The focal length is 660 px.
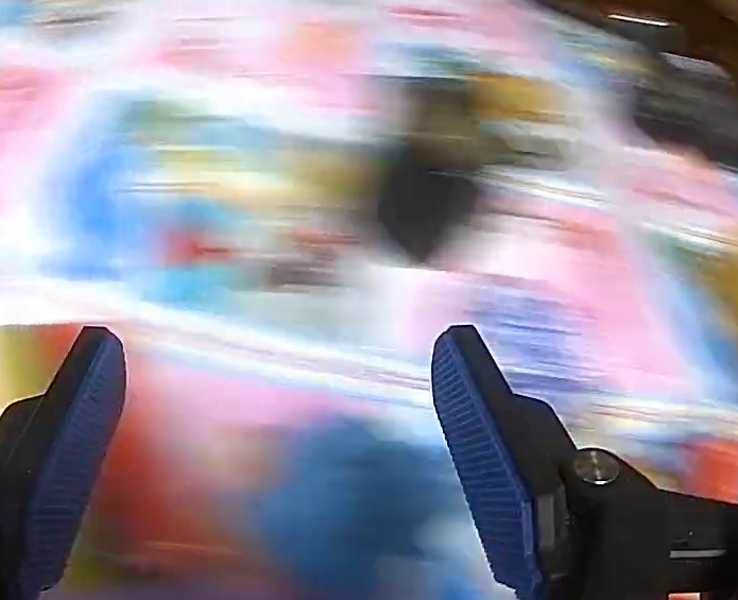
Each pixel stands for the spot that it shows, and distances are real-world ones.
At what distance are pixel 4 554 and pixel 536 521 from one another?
65 mm

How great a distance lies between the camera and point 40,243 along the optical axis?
0.218 m

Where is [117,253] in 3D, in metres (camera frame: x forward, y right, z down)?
(0.229, -0.092, -0.015)

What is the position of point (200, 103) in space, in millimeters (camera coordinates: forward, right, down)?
(303, -83, -96)

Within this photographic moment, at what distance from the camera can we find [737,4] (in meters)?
1.221

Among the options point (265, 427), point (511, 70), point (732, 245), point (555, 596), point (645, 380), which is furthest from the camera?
point (511, 70)

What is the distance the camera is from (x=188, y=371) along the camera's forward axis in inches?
8.23

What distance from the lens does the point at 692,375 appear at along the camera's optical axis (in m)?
0.292

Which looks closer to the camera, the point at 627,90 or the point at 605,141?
the point at 605,141

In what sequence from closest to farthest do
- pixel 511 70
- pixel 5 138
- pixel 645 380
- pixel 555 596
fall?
1. pixel 555 596
2. pixel 5 138
3. pixel 645 380
4. pixel 511 70

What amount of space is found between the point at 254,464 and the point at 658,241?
275mm

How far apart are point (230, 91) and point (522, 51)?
0.271 metres

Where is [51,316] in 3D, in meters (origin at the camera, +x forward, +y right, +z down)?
(0.201, -0.105, 0.009)

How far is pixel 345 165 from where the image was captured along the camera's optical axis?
1.014 ft

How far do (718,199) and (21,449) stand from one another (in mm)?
475

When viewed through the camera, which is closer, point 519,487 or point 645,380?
point 519,487

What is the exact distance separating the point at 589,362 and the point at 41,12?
341mm

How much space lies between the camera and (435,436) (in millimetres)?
226

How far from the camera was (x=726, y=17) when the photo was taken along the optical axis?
118.3 cm

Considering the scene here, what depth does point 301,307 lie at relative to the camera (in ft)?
0.797

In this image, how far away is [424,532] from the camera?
0.658ft

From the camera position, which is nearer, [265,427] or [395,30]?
[265,427]

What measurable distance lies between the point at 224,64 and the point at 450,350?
0.899 feet
